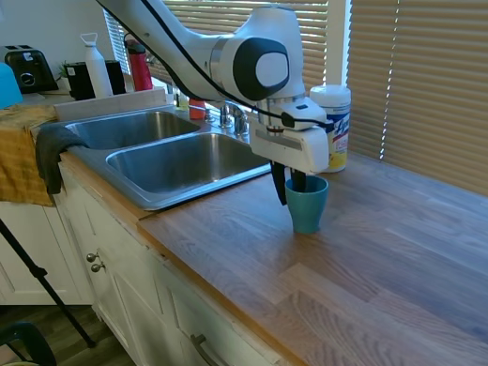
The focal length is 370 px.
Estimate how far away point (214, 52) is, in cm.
52.0
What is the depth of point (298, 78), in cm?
60.9
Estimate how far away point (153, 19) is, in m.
0.497
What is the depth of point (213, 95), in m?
0.566
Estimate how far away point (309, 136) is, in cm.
59.7
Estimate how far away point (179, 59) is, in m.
0.553
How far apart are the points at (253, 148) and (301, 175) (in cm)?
13.3
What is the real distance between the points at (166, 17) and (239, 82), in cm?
13.6
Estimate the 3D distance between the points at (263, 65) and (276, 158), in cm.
20.2
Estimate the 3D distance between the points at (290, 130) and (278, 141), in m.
0.065
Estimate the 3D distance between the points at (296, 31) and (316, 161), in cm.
20.1
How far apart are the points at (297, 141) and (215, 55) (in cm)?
18.5
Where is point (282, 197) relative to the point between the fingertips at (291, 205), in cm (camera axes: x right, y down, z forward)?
-1.7, -1.6, 0.8
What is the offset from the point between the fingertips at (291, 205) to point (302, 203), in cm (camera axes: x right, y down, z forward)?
2.2, -0.2, -2.6
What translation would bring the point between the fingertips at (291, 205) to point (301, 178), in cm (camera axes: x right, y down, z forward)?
2.1, -4.5, -6.3
